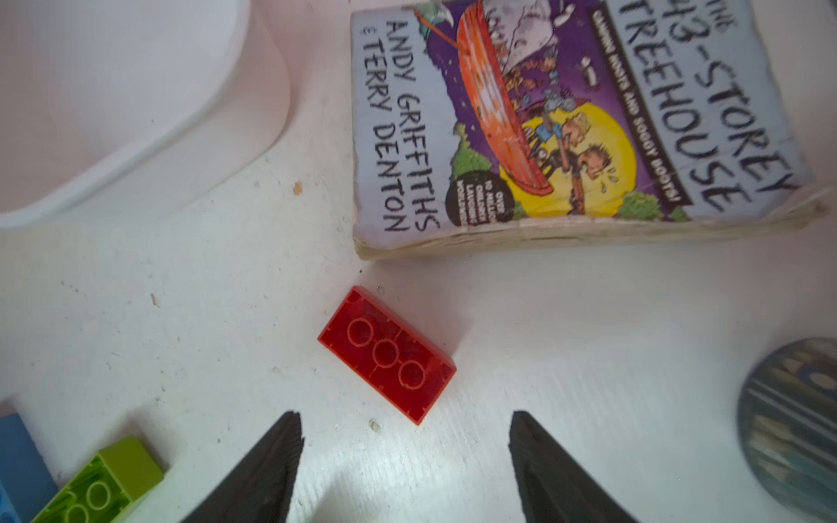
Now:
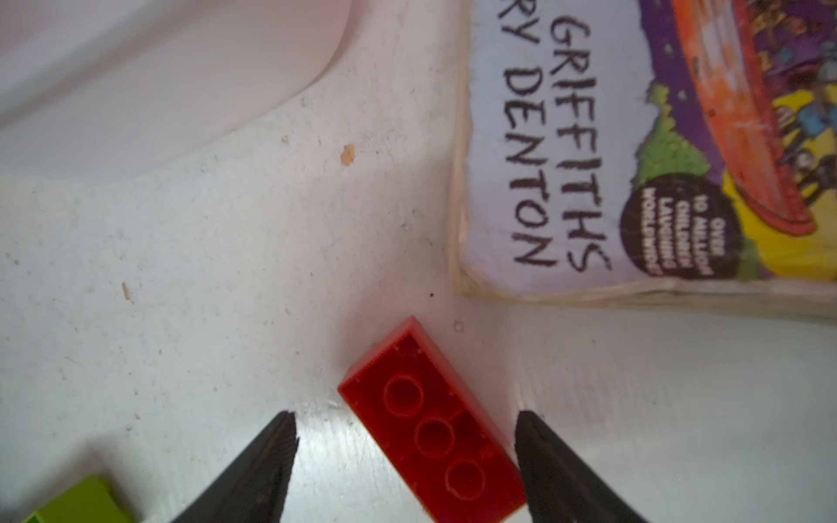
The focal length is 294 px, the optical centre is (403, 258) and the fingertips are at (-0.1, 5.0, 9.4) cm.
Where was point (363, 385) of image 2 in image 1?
[333, 332]
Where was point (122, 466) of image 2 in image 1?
[153, 429]
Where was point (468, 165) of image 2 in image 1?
[356, 181]
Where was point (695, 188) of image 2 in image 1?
[484, 177]
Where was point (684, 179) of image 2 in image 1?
[478, 173]
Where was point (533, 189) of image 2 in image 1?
[395, 190]
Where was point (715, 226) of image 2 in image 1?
[498, 197]
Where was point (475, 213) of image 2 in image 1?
[361, 207]
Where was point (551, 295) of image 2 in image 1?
[403, 245]
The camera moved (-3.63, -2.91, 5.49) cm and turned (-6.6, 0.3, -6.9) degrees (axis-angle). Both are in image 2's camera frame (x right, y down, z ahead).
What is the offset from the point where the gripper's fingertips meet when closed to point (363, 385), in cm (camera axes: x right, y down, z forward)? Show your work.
In image 1: (333, 332)
Lens distortion: small
Without the rotation = (333, 332) rotated by (6.6, -0.3, 6.9) degrees = (327, 288)
Parallax in y = 288 − 385 = -97 px
Pixels from centre = 288 − 258 = 30 px
Depth = (focal length × move down − pixels from centre × move ahead) ÷ parallax = (294 × (-2.91) − 30 × 5.49) ÷ (-97) = (-855.54 − 164.7) ÷ (-97) = -1020.24 ÷ (-97) = 10.5 cm
Right of the camera ≈ -1.4 cm
Down from the camera ≈ 4.2 cm
From the fingertips = (right, down, depth) − fingertips = (-1.4, 4.2, 10.5) − (-0.1, 5.0, 9.4) = (-1.3, -0.8, 1.1) cm
Would the fingertips close on that exact spot? maybe
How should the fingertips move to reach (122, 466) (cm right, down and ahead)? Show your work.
In image 1: (153, 429)
Lens distortion: small
Without the rotation = (153, 429) rotated by (6.6, -0.3, 6.9) degrees = (147, 358)
Parallax in y = 358 − 466 = -108 px
Pixels from centre = 358 − 258 = 100 px
Depth = (focal length × move down − pixels from centre × move ahead) ÷ parallax = (294 × (-2.91) − 100 × 5.49) ÷ (-108) = (-855.54 − 549) ÷ (-108) = -1404.54 ÷ (-108) = 13.0 cm
Right of the camera ≈ -12.4 cm
Down from the camera ≈ 8.7 cm
From the fingertips = (right, down, depth) − fingertips = (-12.4, 8.7, 13.0) − (-0.1, 5.0, 9.4) = (-12.3, 3.7, 3.6) cm
Would the fingertips close on that exact spot? no
